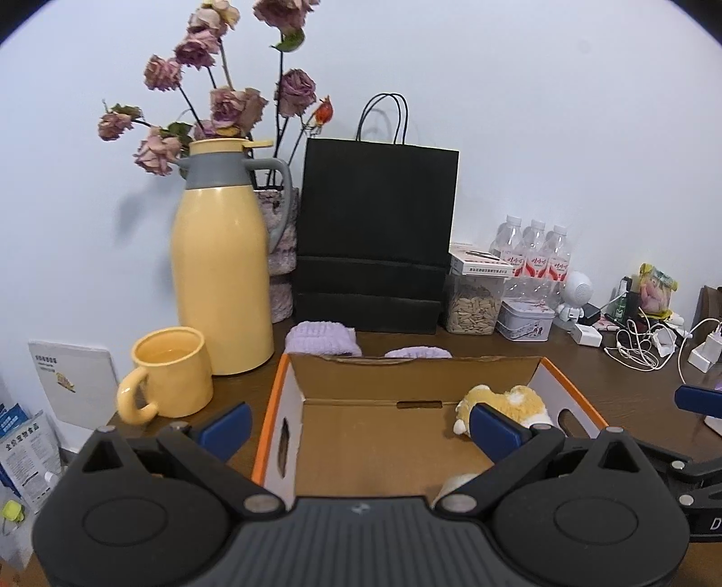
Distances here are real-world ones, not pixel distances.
What distance is there between the spot at [529, 330] and the spot at [420, 337]?
Around 22.2 cm.

Next, the distance between the spot at [455, 274] and the spot at [246, 98].
Around 44.2 cm.

Next: depth of the spot at [260, 470] minus depth of the spot at [334, 504].
Around 15.3 cm.

What's the camera-distance offset of the spot at [529, 330] beyond the spot at [246, 98]?
Around 23.5 cm.

Give me the range from the camera to the spot at [420, 337].
Around 59.3 cm.

What's the range from the camera to the spot at [369, 362]?
Around 38.1 cm.

How far does the camera sit from the spot at [455, 274]?
Around 56.9 cm.

